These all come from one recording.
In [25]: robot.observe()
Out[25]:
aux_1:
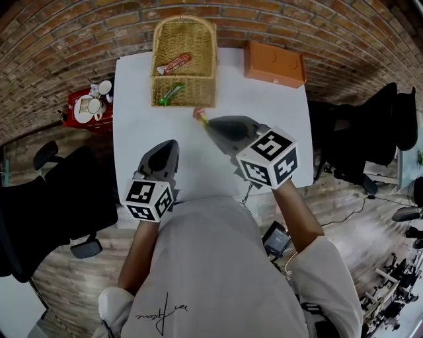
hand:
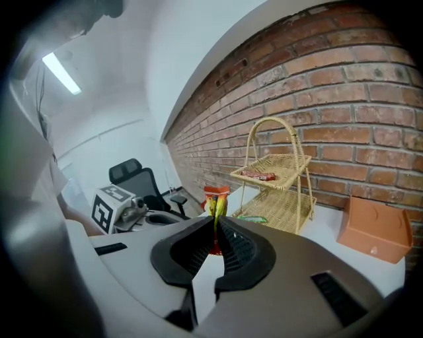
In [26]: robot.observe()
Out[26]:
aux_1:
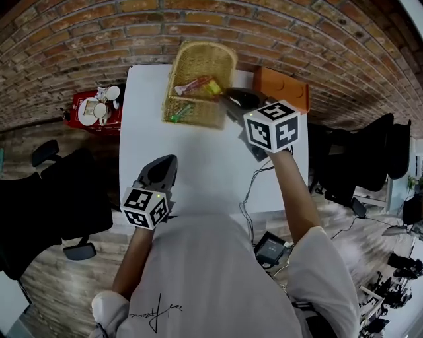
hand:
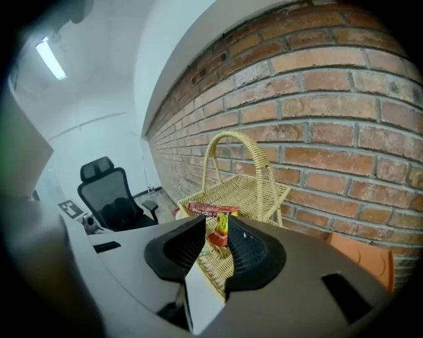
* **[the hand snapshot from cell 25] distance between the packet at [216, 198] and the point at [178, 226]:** 63 millimeters
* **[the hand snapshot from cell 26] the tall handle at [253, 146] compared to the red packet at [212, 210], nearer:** the tall handle
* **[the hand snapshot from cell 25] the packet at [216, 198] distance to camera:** 129 millimeters
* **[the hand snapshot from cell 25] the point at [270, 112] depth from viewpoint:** 330 millimeters
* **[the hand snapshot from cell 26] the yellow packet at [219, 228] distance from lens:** 133 millimeters
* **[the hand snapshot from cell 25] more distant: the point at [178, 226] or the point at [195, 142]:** the point at [195, 142]
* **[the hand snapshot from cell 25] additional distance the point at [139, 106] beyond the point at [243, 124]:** 1590 millimeters
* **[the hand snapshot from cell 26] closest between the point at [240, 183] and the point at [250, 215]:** the point at [250, 215]
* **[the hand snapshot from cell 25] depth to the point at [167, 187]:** 2650 millimeters
